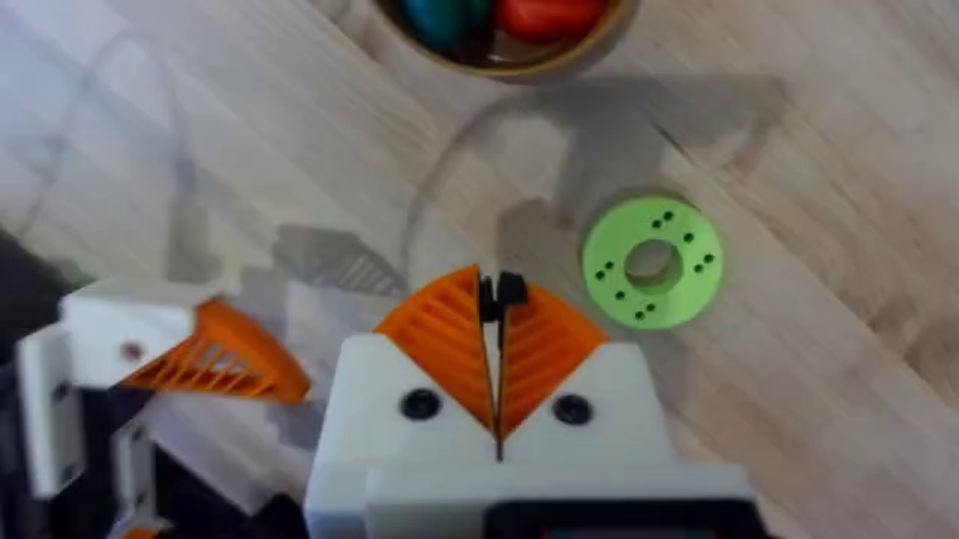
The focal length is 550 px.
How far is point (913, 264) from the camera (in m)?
0.355
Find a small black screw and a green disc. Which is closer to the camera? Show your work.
Small black screw: at (421, 403), depth ≈ 14.1 cm
Green disc: at (651, 301), depth ≈ 36.0 cm
Comparison: 14.1 < 36.0
Closer to the camera: small black screw
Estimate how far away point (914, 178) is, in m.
0.342
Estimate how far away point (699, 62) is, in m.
0.337
